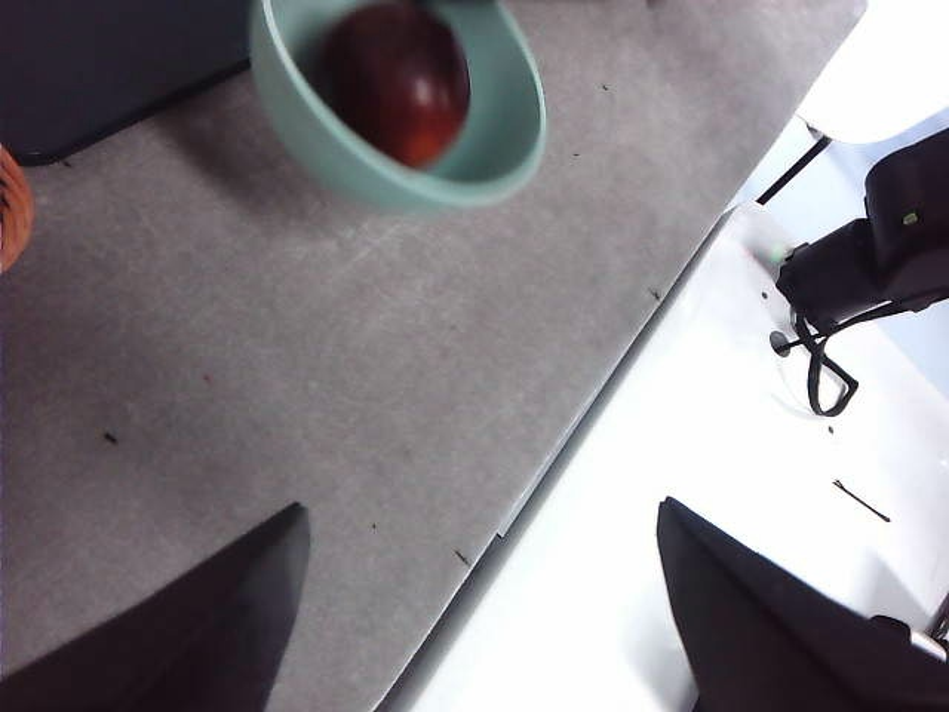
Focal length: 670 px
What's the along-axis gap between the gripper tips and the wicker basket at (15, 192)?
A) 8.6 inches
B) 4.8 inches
B)
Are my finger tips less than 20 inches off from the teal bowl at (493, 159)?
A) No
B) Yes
B)
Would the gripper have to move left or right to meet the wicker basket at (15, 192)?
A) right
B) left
B)
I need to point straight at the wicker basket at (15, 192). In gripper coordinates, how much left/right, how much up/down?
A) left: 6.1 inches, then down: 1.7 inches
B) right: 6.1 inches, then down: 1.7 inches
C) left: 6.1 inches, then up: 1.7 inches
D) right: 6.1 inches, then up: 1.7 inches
C)
